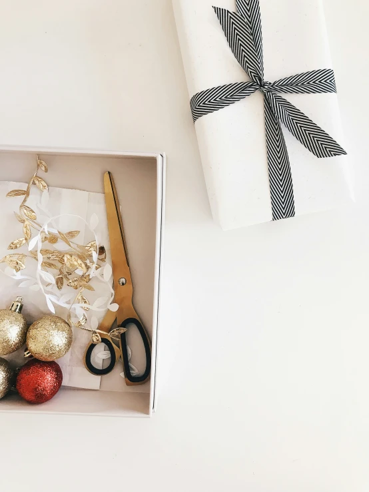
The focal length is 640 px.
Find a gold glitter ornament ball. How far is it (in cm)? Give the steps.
Position in the image: (49, 338)
Edges: (30, 352), (68, 324)
Size in pixels = √((68 − 30)² + (352 − 324)²) = 47 px
Physical size ≈ 4.6 cm
Distance from the camera = focal length × physical size / size in pixels = 640 × 4.6 / 47 = 62.6 cm
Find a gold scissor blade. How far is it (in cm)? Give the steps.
Position in the image: (116, 233)
Edges: (108, 172), (118, 302)
Size in pixels = √((118 − 108)² + (302 − 172)²) = 130 px
Physical size ≈ 13.4 cm
Distance from the camera = focal length × physical size / size in pixels = 640 × 13.4 / 130 = 66.0 cm
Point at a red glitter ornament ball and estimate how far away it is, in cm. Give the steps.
Position in the image: (38, 381)
Edges: (18, 393), (60, 368)
Size in pixels = √((60 − 18)² + (393 − 368)²) = 49 px
Physical size ≈ 4.7 cm
Distance from the camera = focal length × physical size / size in pixels = 640 × 4.7 / 49 = 61.4 cm
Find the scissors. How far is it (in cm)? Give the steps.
Position in the image: (120, 297)
Edges: (110, 174), (128, 385)
Size in pixels = √((128 − 110)² + (385 − 174)²) = 212 px
Physical size ≈ 21.8 cm
Distance from the camera = focal length × physical size / size in pixels = 640 × 21.8 / 212 = 65.8 cm
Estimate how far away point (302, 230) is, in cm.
68.7
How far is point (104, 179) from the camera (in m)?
0.658
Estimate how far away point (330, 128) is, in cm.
62.7
